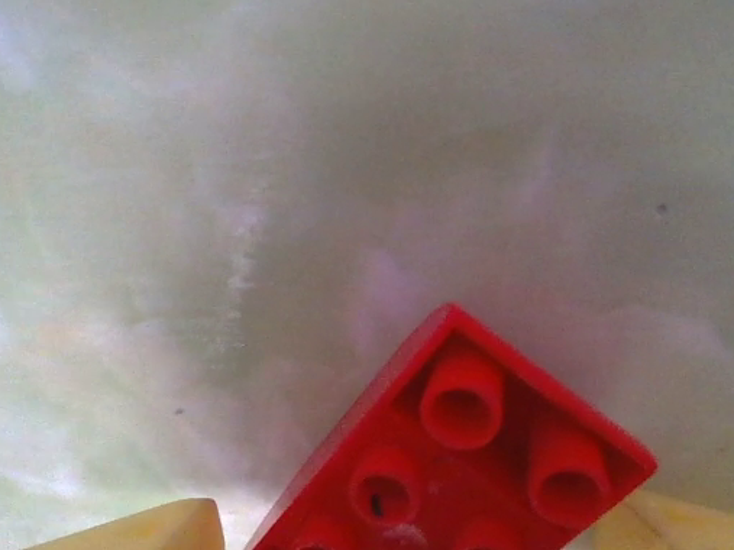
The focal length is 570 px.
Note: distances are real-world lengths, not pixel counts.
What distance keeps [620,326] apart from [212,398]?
69 millimetres

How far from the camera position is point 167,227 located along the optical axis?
0.302 ft

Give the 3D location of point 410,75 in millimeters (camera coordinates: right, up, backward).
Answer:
(6, 26, -76)

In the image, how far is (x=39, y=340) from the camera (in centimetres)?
10.7

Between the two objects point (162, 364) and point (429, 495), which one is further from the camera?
point (162, 364)

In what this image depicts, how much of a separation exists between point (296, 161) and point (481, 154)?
0.087ft

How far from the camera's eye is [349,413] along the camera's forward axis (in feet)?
0.29

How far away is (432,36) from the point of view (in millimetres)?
73

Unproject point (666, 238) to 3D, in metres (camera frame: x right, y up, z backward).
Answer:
(0.040, 0.005, -0.073)

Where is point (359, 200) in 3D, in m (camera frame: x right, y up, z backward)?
(-0.001, 0.011, -0.083)

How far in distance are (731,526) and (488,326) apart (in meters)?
0.04

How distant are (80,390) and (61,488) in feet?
0.09

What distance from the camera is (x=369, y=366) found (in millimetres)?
91

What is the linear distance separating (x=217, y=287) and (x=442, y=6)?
5.4cm

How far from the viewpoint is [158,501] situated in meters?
0.11

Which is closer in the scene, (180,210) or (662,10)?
(662,10)

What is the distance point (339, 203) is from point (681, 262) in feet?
0.16

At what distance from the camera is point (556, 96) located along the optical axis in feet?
0.23

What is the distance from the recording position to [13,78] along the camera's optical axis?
3.58 inches

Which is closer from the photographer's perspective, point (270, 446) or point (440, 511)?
point (440, 511)

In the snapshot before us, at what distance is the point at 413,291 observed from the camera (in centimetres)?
8.5
